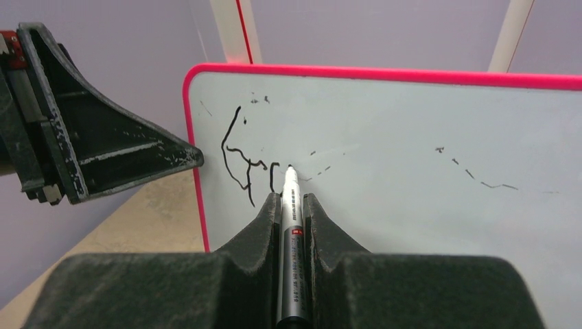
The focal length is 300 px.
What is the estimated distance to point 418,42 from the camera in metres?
0.482

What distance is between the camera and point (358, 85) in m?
0.167

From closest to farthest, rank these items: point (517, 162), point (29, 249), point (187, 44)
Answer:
point (517, 162), point (29, 249), point (187, 44)

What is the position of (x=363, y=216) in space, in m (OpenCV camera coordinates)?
(0.043, 0.031, 0.194)

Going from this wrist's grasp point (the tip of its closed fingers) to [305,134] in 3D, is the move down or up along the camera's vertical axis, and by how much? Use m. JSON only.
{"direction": "up", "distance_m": 0.048}

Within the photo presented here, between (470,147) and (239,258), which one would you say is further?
(470,147)

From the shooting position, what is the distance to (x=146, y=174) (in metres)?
0.206

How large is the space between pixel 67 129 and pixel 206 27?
0.574 metres

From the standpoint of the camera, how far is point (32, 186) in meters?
0.158

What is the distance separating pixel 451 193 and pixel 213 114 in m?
0.168

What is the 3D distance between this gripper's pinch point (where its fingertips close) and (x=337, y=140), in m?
0.063

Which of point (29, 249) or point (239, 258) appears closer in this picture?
point (239, 258)

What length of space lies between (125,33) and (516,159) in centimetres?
61.8

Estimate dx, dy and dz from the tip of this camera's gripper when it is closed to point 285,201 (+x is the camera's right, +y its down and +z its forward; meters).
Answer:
(-0.004, -0.010, -0.002)

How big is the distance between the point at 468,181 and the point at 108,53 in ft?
1.922

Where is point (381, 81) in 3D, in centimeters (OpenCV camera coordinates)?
(4.6, -4.7, 16.1)

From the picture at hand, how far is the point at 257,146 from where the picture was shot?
21.4 cm

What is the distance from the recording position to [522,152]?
14.1 centimetres

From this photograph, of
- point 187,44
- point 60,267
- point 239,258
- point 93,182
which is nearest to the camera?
point 60,267

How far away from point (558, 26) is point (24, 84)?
56.7cm

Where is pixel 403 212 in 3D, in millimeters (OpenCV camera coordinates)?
(65, 26, 180)

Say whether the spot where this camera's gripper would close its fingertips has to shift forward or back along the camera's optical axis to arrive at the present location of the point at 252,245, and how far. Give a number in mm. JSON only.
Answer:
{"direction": "back", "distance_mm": 60}

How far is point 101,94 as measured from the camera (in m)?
0.177

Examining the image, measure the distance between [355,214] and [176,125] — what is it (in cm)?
58.0

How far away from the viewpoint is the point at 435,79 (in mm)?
149

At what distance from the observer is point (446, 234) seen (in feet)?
0.564
